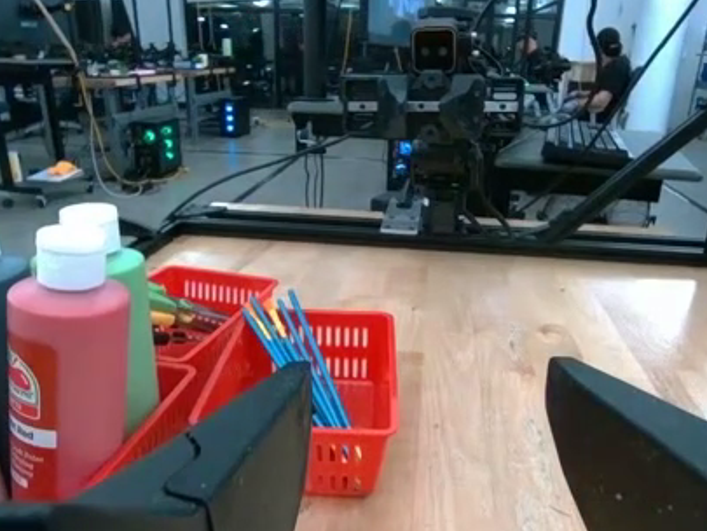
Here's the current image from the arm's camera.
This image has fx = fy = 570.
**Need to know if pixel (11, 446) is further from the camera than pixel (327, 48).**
No

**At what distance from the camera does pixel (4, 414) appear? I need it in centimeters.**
27.4

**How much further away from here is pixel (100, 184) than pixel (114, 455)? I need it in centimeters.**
380.9

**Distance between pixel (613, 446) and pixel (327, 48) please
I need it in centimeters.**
122.1

